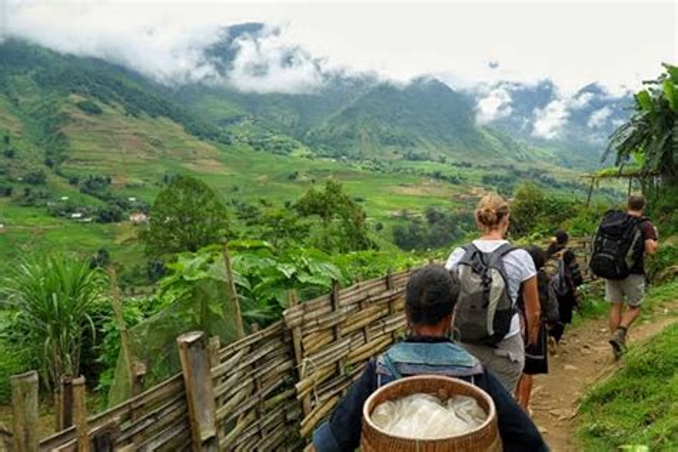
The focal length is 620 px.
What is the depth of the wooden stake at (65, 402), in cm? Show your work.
Endpoints: (64, 375), (64, 429)
True size ~ 26.9 cm
Size in the image = 429 - 375 = 54 px
Distance from the camera = focal length * true size / size in the image = 620 * 26.9 / 54 = 308.9 cm
